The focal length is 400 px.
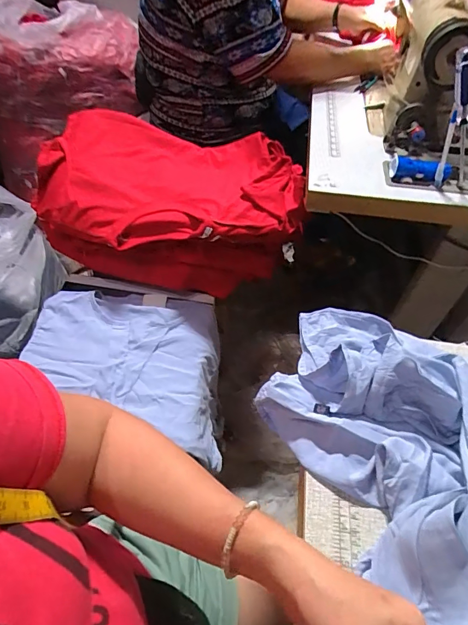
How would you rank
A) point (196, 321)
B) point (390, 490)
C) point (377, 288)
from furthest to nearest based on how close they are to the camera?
point (377, 288) → point (196, 321) → point (390, 490)

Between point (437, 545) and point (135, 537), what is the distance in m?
0.33

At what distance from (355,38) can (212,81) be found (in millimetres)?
479

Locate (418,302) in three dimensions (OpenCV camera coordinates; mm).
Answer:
(453, -24, 971)

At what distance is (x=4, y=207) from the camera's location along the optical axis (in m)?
1.27

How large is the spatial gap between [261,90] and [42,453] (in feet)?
3.41

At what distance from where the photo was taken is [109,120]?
84.7 centimetres

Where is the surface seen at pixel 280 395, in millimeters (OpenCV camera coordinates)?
(47, 84, 402)

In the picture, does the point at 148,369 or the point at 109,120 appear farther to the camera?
the point at 109,120

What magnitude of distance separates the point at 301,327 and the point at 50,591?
34.4 centimetres

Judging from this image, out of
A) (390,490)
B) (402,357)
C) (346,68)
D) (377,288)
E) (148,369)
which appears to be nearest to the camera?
(390,490)

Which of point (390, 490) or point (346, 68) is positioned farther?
point (346, 68)

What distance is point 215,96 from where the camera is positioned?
39.36 inches

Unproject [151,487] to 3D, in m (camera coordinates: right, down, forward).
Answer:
(-0.065, 0.139, 0.314)

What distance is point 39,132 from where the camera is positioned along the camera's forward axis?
1.18 meters

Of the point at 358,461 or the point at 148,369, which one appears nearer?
the point at 358,461

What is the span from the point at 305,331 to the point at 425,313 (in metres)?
0.66

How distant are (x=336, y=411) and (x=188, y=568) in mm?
259

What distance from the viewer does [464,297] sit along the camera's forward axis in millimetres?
1050

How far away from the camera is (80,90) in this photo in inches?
43.53

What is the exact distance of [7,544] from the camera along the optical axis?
218 millimetres

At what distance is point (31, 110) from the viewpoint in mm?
1162

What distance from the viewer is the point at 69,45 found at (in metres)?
1.03
